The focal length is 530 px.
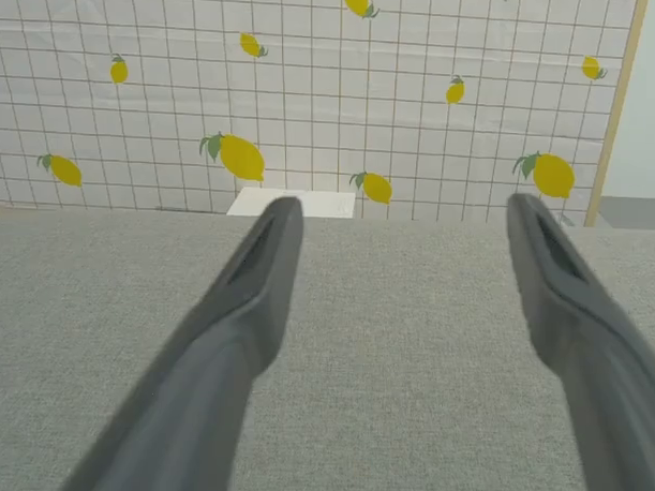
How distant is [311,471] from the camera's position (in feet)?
0.918

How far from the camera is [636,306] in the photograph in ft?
1.244

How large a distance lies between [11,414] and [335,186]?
774 millimetres

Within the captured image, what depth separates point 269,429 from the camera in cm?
30.1

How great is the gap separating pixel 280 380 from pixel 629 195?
1.106 meters

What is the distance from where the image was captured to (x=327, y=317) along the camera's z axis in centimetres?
37.8

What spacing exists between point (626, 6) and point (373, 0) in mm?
430

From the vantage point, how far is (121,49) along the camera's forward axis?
941 mm

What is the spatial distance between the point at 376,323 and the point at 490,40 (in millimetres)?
676

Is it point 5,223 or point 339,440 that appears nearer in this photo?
point 339,440

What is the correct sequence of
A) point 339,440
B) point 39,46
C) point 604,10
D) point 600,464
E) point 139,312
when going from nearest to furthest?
1. point 600,464
2. point 339,440
3. point 139,312
4. point 604,10
5. point 39,46

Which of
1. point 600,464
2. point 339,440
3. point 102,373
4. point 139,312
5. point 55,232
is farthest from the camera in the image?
point 55,232

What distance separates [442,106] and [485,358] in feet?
2.236

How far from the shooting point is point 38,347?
0.364 metres

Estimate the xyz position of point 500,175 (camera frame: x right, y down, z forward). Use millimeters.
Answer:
(333, -135, 987)

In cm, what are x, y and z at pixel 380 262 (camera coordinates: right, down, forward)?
(4.4, 1.3, 44.1)

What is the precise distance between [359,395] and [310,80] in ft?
2.374

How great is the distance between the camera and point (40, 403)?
1.061 ft

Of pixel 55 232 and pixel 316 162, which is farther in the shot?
pixel 316 162

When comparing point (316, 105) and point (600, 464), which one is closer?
point (600, 464)

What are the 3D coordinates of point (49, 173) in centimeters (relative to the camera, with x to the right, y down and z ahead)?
(-55.2, -14.8, 110.0)

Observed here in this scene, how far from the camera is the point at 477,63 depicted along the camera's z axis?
0.877 m

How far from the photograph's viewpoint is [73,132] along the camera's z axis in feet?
3.418
